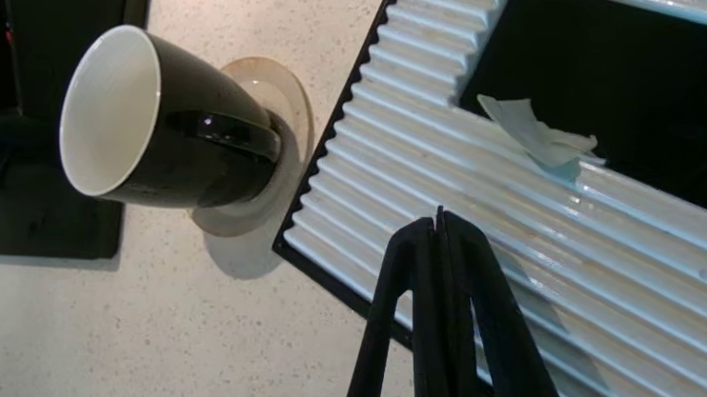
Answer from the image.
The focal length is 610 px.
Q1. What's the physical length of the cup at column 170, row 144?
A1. Estimated 120 mm.

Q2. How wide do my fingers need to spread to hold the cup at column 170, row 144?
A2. roughly 83 mm

